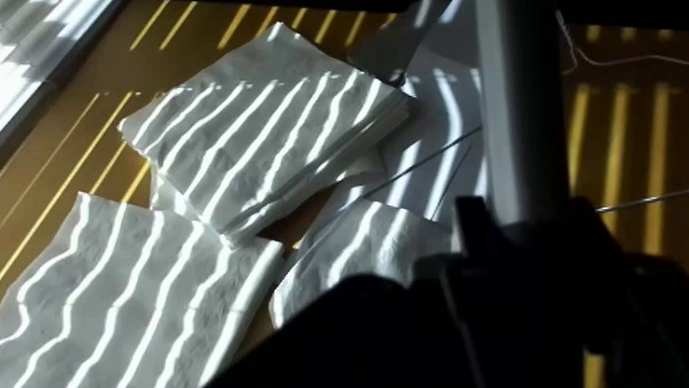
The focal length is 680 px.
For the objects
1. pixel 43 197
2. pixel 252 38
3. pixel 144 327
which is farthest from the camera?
pixel 252 38

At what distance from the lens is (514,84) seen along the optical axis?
141mm

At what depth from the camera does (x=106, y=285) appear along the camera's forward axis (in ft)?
1.534

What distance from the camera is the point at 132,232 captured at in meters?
0.487

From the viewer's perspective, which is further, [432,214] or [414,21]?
[414,21]

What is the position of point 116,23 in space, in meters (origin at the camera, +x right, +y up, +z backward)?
(-0.213, 0.161, -0.655)

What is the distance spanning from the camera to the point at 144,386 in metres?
0.419

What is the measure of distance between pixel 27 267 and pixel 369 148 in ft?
0.826

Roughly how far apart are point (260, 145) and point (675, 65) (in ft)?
1.047

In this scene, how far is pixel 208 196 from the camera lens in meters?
0.479

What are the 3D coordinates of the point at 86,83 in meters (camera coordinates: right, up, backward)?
(-0.222, 0.097, -0.610)

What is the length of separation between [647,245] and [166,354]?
30.3 cm

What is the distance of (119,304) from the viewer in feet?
1.499

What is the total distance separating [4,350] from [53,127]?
8.01 inches

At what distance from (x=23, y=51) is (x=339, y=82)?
27.2 centimetres

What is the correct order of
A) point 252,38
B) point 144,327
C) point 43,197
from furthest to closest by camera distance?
1. point 252,38
2. point 43,197
3. point 144,327

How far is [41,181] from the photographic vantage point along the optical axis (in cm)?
54.9

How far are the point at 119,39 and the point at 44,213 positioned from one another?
192 millimetres

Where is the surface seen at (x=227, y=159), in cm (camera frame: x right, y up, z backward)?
(-8.3, 2.6, -49.8)

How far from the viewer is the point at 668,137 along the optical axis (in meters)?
0.461

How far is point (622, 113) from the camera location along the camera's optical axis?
1.580 ft

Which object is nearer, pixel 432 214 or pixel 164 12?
pixel 432 214

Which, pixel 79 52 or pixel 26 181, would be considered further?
pixel 79 52
